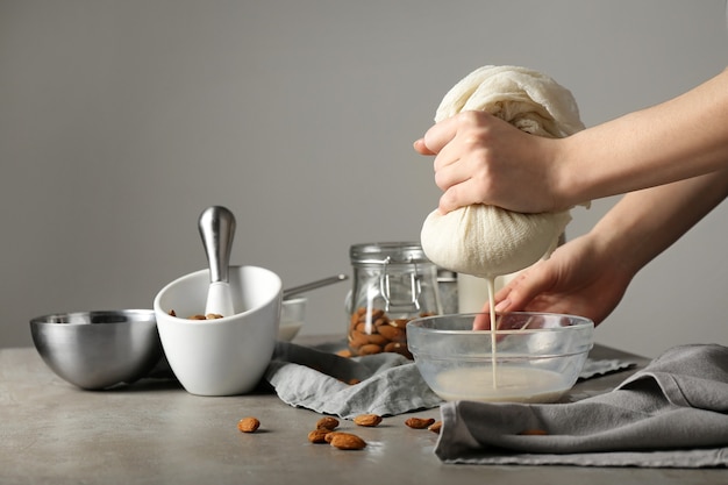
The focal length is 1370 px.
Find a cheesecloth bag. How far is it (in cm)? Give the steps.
Location: (492, 223)
Edges: (480, 275), (525, 68)
Size in the image = √((525 − 480)² + (275 − 68)²) = 212 px
Physical size ≈ 19.0 cm
Distance = focal length × physical size ÷ size in the image = 1370 × 19.0 ÷ 212 = 122.8 cm
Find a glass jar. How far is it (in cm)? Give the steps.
Location: (389, 296)
Edges: (370, 354), (406, 242)
Size in the image = √((406 − 370)² + (354 − 242)²) = 118 px
Physical size ≈ 13.8 cm
Distance = focal length × physical size ÷ size in the image = 1370 × 13.8 ÷ 118 = 160.2 cm
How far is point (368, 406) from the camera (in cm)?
128.2
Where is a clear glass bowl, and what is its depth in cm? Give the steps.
Location: (500, 356)
Edges: (414, 356), (586, 354)
Size in the image = √((586 − 414)² + (356 − 354)²) = 172 px
Physical size ≈ 15.8 cm
Distance = focal length × physical size ÷ size in the image = 1370 × 15.8 ÷ 172 = 125.8 cm
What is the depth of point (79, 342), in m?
1.39
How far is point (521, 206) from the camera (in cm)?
122.8
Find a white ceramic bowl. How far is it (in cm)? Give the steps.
Location: (220, 337)
Edges: (176, 376), (276, 275)
Size in the image = √((276 − 176)² + (376 − 275)²) = 142 px
Physical size ≈ 14.3 cm
Distance = focal length × physical size ÷ size in the image = 1370 × 14.3 ÷ 142 = 138.0 cm
